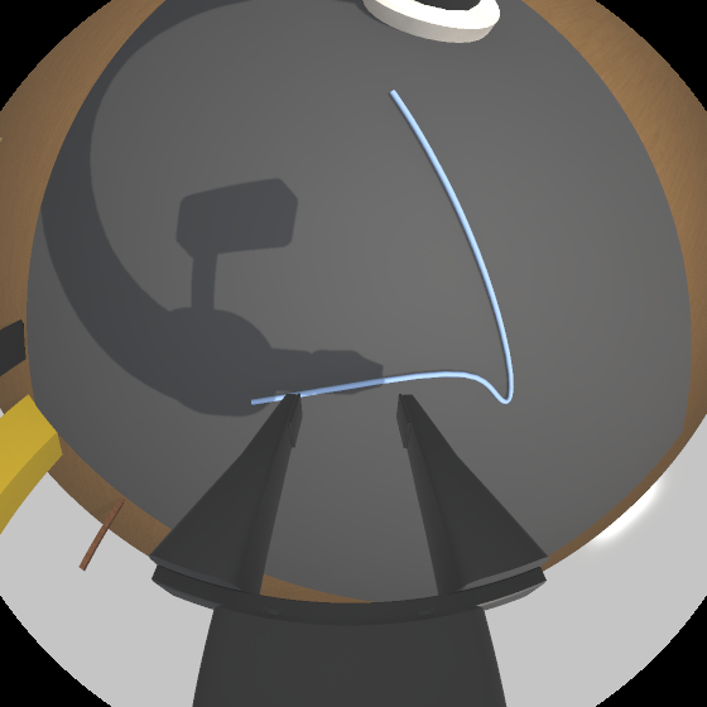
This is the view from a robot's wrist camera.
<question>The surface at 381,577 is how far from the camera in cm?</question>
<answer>32.6</answer>
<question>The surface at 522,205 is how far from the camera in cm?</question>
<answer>12.1</answer>
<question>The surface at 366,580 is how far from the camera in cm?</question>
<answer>33.1</answer>
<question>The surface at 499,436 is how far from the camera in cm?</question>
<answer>19.2</answer>
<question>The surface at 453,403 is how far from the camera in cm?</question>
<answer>17.8</answer>
